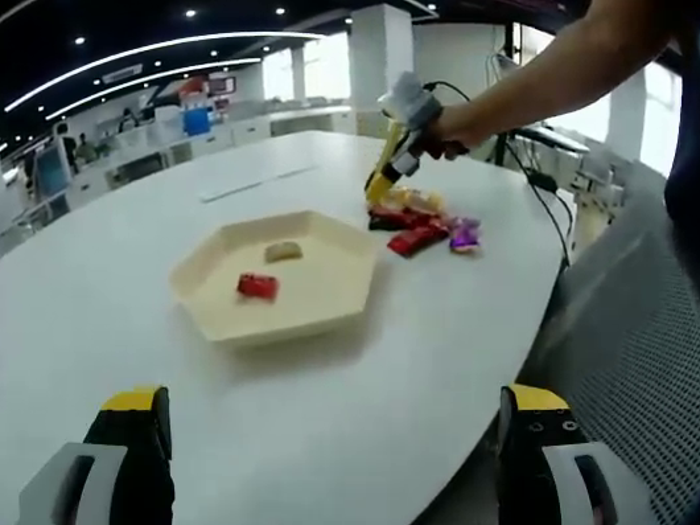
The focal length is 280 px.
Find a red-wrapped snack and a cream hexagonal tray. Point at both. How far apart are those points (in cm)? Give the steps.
Red-wrapped snack: at (254, 284), depth ≈ 26.5 cm
Cream hexagonal tray: at (325, 284), depth ≈ 28.0 cm
Difference in the image plane ≈ 6.9 cm
Depth difference = 28.0 − 26.5 = 1.5 cm
Straight-line distance = √(difference in the image plane² + depth difference²) = √(6.9² + 1.5²) = 7.1 cm
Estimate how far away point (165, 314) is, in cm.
25.7
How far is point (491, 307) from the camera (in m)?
0.245
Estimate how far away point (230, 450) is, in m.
0.148
